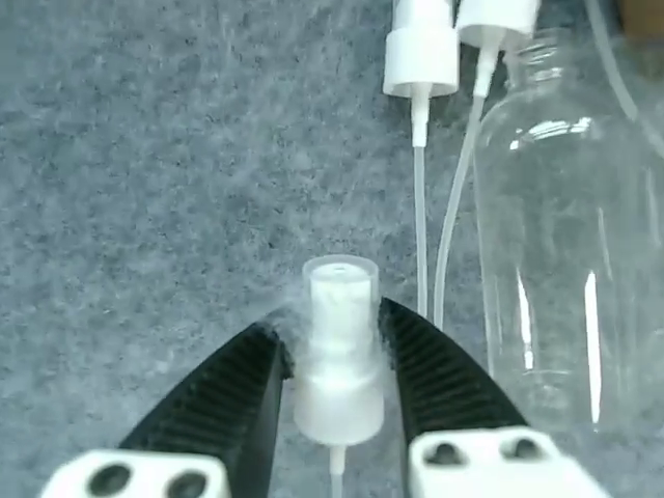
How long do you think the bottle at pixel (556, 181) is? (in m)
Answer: Roughly 0.14 m
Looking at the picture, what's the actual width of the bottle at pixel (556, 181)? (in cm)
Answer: Roughly 5 cm
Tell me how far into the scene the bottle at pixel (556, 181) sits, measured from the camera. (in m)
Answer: Roughly 0.16 m
